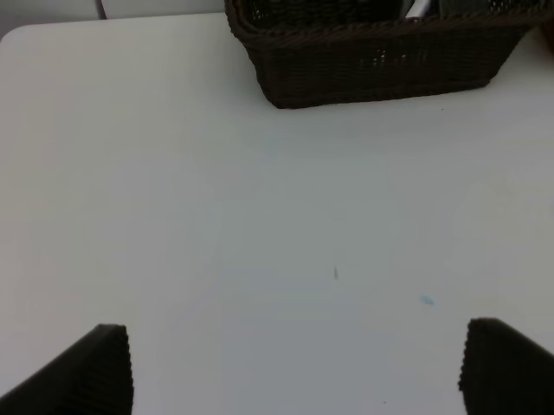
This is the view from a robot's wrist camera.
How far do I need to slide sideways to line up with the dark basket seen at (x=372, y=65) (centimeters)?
Right: 8.4 cm.

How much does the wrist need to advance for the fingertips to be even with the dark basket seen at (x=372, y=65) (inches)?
16.0 in.

